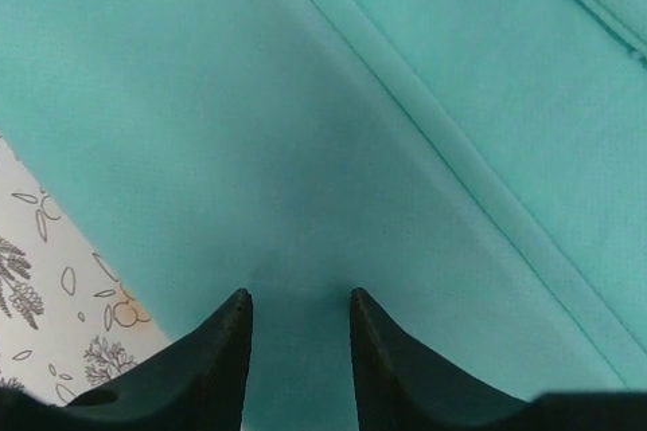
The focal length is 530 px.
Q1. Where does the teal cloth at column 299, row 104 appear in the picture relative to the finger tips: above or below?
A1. The teal cloth at column 299, row 104 appears above the finger tips in the picture.

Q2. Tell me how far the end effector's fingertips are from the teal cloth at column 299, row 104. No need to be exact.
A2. I'd put it at 2 in.

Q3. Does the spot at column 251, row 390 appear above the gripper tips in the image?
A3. No.

